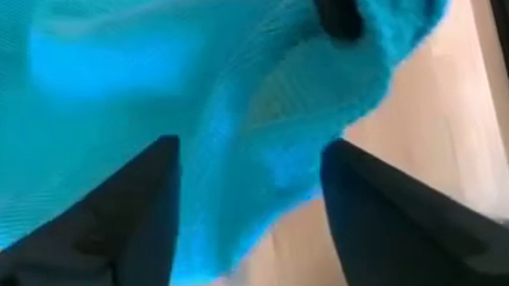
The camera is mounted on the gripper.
Laterally, the teal towel at pixel (102, 61) lies away from the gripper tips by 2.5 inches to the left.
The along-axis distance from the fingertips to the teal towel at pixel (102, 61) works out to 4.5 inches.
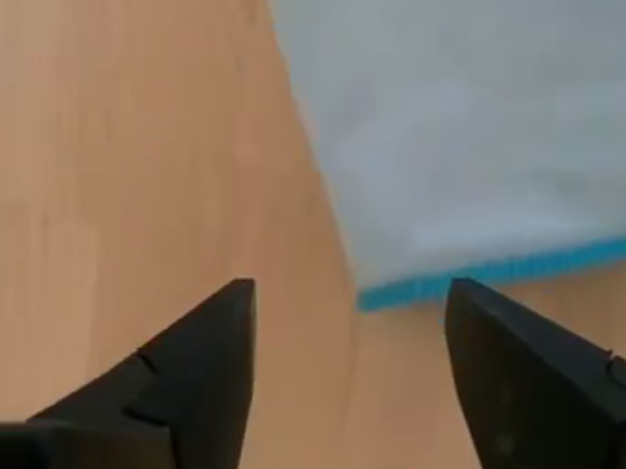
Laterally, the towel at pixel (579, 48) lies away from the gripper tips by 2.3 inches to the right.
The along-axis distance from the fingertips to the towel works out to 2.0 inches.
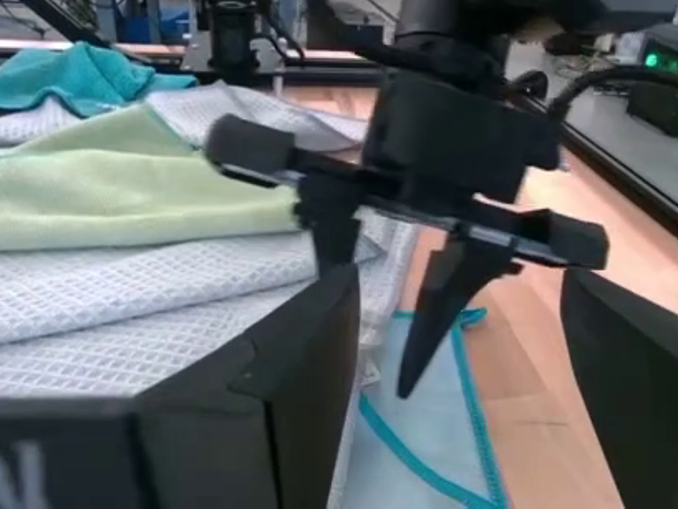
Laterally, the green towel at pixel (106, 184) lies away from the gripper tips by 9.6 inches to the left.
The along-axis distance from the fingertips to the green towel at pixel (106, 184) works out to 11.6 inches.
